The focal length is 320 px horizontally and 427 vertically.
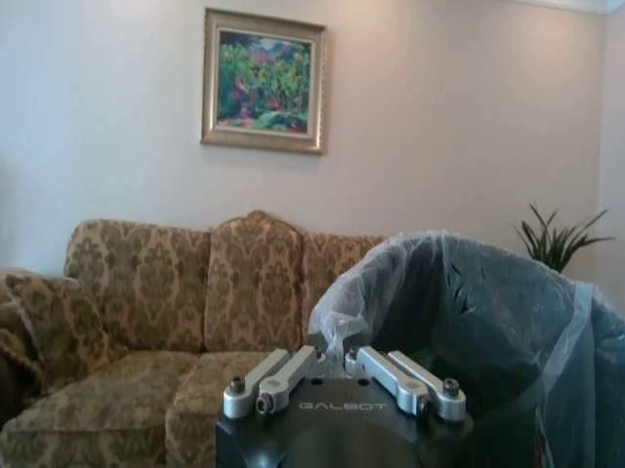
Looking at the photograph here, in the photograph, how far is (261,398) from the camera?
14.7 centimetres

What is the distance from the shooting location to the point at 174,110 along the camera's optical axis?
2.045 meters

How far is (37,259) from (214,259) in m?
1.143

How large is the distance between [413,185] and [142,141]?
1.839 meters

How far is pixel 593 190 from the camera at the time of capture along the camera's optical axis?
249.3 centimetres

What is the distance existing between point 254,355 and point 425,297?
1.500 meters

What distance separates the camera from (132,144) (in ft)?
6.609

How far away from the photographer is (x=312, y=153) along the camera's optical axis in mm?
2155

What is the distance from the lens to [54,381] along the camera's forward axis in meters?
1.225

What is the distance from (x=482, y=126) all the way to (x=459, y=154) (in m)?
0.252

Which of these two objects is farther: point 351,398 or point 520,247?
point 520,247

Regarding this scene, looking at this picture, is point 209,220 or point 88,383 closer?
point 88,383

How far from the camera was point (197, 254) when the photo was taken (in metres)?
1.802

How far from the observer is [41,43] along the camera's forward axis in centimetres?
194.6

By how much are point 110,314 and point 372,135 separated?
70.66 inches

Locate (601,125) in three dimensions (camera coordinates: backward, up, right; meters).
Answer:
(-2.490, 0.662, 2.287)

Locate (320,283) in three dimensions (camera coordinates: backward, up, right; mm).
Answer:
(-1821, -202, 36)

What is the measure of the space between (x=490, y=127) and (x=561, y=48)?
2.532 ft

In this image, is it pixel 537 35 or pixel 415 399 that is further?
pixel 537 35

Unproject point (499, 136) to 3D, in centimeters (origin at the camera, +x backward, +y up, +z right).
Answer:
(-236.3, 56.7, 139.5)

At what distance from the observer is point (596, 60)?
8.123 feet

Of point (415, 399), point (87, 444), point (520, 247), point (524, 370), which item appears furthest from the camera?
point (520, 247)

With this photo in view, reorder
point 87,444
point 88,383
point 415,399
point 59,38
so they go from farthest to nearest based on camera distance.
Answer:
point 59,38 → point 88,383 → point 87,444 → point 415,399
